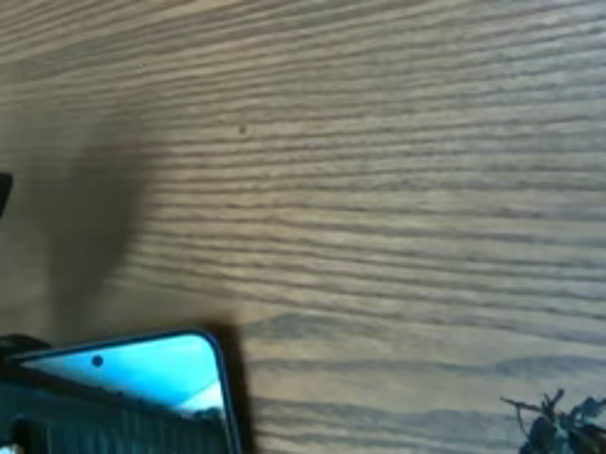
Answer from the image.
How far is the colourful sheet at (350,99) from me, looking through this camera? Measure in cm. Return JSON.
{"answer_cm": null}
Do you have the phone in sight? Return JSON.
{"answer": true}
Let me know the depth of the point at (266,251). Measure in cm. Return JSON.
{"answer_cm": 24.6}
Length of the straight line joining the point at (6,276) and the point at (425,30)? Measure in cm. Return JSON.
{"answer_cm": 22.5}
